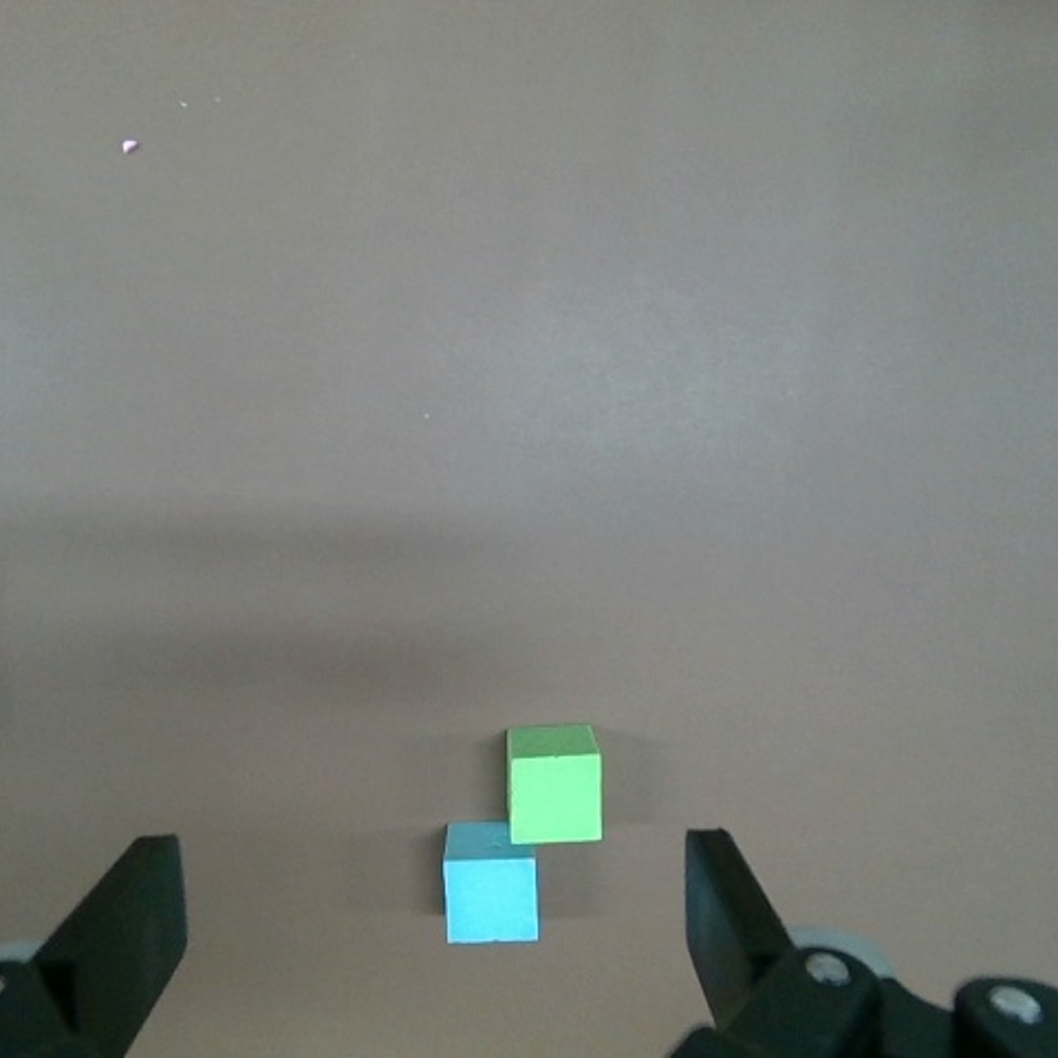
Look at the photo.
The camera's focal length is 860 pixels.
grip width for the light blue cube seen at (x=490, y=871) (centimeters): 6.0
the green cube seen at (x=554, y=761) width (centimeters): 6.1
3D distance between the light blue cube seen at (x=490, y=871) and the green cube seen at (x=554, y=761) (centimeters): 8.7
